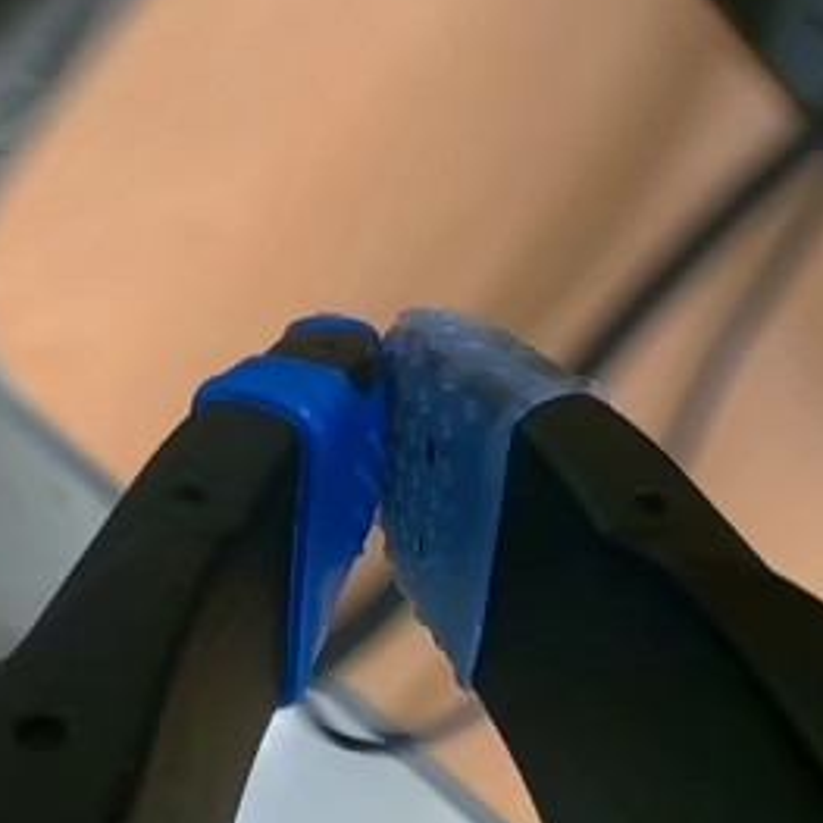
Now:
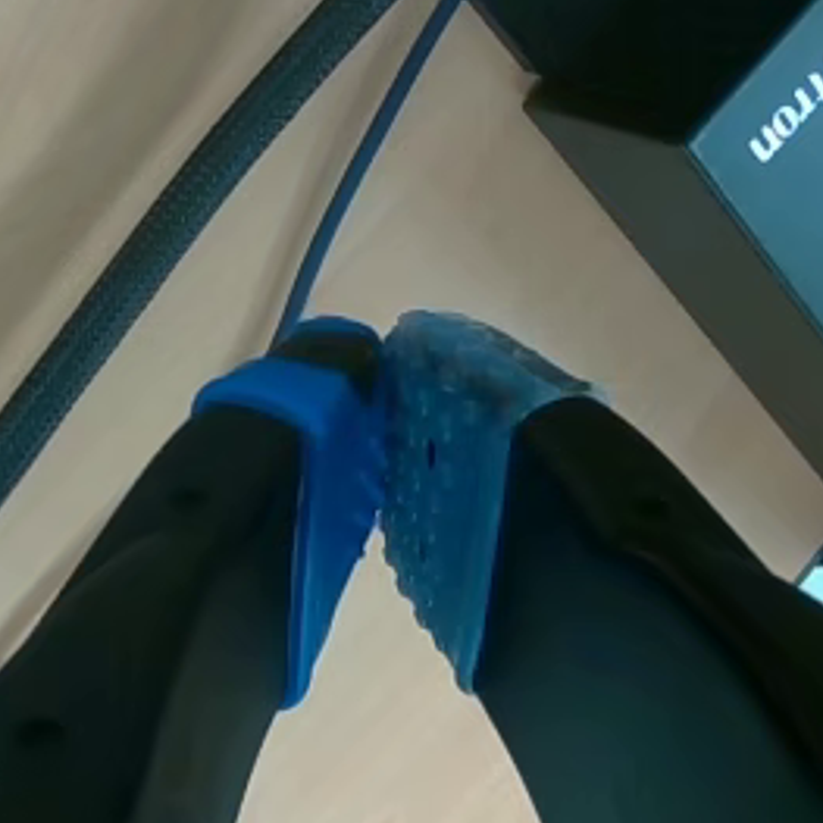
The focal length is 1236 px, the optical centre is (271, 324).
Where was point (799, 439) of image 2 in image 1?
out of view
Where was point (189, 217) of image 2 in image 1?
[608, 358]
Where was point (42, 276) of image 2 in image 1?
hidden
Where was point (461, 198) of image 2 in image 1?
out of view
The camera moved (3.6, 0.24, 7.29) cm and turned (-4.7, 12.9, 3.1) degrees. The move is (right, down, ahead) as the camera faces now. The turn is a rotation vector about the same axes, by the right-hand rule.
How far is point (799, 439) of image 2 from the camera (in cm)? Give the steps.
Same point in image 1: out of view, so can't triangulate
Depth by eye ≈ 42.2 cm
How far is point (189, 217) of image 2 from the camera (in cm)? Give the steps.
Same point in image 1: (608, 358)
Lens distortion: small
Without the rotation = (608, 358) rotated by (4.7, -12.9, -3.1) degrees = (321, 246)
Parallax in x = 321 - 189 = 132 px
Pixels from centre = 321 - 271 = 50 px
Depth = (focal length × move right - pixels from centre × move ahead) / parallax = (1236 × 3.6 - 50 × 7.29) / 132 = (4449.6 - 364.5) / 132 = 4085.1 / 132 = 30.9 cm
